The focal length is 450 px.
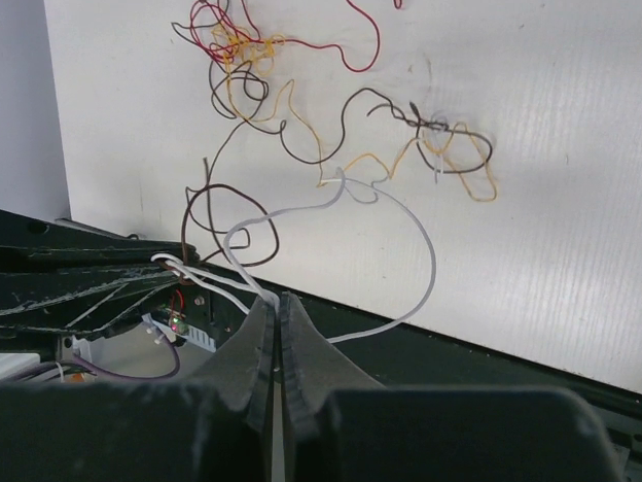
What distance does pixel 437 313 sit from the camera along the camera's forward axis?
42.3 centimetres

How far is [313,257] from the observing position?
1.587ft

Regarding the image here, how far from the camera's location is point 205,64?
0.494 m

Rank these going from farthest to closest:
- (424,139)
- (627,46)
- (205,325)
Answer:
(205,325) > (424,139) > (627,46)

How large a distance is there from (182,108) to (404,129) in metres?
0.284

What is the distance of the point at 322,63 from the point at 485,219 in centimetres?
20.7

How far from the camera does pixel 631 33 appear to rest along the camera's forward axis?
30.6cm

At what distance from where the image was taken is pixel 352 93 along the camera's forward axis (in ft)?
1.357

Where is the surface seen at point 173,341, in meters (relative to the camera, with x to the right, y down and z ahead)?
(-0.225, 0.151, 0.650)

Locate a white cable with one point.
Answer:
[411,209]

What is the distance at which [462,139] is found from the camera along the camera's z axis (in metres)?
0.375

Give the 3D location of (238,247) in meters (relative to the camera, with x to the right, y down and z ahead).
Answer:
(-0.104, 0.007, 0.541)

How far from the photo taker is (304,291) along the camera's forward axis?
502 mm

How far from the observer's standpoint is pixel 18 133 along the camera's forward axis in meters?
0.699

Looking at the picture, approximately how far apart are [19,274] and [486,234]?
0.338 meters

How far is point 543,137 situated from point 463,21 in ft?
0.358

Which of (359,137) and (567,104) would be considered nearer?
(567,104)

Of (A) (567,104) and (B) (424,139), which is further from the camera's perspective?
(B) (424,139)
